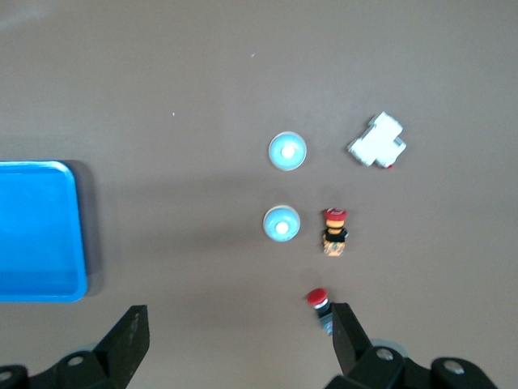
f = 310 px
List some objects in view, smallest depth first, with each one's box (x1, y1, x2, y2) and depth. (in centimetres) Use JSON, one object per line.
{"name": "white toy car", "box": [347, 112, 406, 169], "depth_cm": 49.3}
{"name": "blue round button", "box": [269, 131, 307, 171], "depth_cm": 50.8}
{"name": "blue round button", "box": [263, 205, 300, 242], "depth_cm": 52.4}
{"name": "toy figure with red hat", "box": [323, 208, 348, 256], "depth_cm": 53.2}
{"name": "blue plastic tray", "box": [0, 161, 87, 302], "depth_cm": 59.8}

